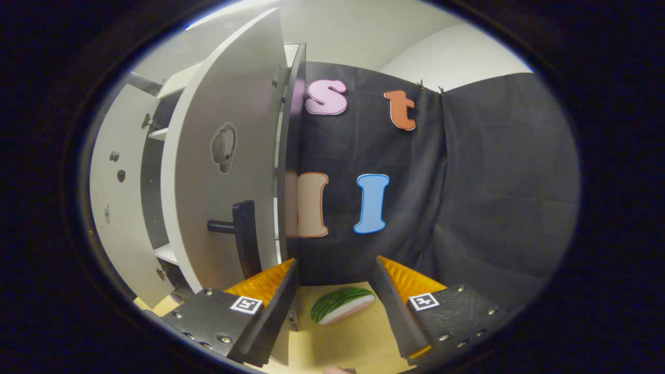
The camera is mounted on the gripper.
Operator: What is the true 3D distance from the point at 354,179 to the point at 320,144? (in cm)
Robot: Approximately 22.3 cm
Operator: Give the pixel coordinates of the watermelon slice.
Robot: 341,304
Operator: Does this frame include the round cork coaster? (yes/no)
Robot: No
